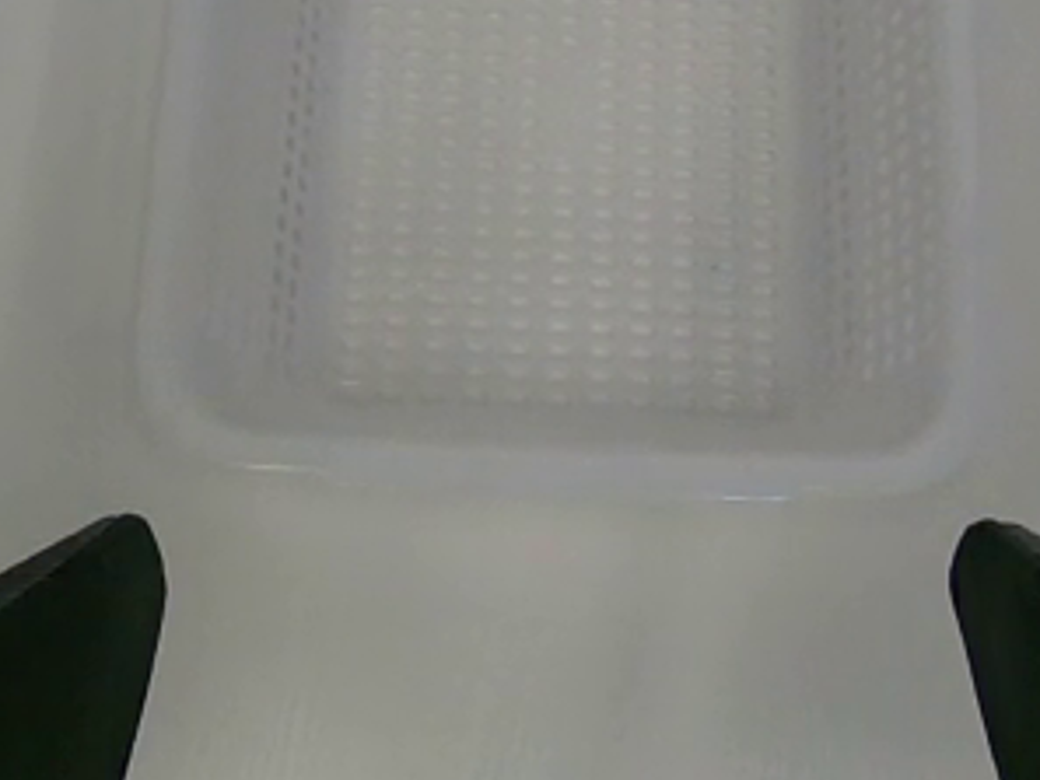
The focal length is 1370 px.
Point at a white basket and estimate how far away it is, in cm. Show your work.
Position in the image: (215, 159)
Opposite edges: (187, 2), (949, 35)
Apparent size = √((949 - 187)² + (35 - 2)²) = 763 px
True size ≈ 25.4 cm
Depth = focal length · true size / apparent size = 1370 · 25.4 / 763 = 45.6 cm
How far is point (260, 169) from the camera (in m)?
0.495
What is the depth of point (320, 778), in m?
0.485
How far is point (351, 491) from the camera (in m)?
0.513
